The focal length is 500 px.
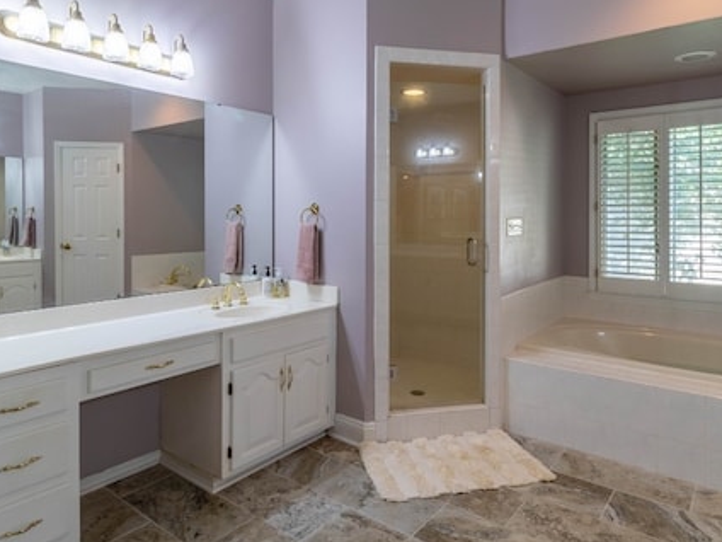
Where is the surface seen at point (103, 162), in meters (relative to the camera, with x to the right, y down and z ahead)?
(-1.25, -0.53, 2.38)

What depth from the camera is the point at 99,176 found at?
2.37 m

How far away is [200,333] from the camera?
2.21 m

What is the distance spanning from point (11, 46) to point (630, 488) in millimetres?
3402

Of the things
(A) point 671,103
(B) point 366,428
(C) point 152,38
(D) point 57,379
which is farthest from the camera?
(A) point 671,103

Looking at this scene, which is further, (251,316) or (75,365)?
(251,316)

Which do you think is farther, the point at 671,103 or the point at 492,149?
the point at 671,103

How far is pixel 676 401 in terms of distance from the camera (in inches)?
102

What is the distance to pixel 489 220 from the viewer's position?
3044 millimetres

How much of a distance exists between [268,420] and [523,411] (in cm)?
152

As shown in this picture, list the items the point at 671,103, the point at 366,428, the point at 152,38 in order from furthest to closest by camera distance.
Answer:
the point at 671,103 → the point at 366,428 → the point at 152,38

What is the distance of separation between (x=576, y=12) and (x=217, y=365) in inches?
103

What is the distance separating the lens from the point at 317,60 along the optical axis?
9.51 ft

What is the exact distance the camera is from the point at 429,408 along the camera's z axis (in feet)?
10.1

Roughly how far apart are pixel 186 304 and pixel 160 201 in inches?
22.8

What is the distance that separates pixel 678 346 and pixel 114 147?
3.71 metres

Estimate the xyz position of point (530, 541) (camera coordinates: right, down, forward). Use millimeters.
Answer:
(679, 1080, 2121)

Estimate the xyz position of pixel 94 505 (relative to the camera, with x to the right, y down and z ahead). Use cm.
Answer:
(-120, 105, 230)

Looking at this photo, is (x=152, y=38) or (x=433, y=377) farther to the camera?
(x=433, y=377)

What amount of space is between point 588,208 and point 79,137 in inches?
138

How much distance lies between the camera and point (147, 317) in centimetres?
251

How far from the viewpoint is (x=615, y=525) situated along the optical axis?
87.7 inches

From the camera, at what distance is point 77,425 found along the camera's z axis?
1.83 m
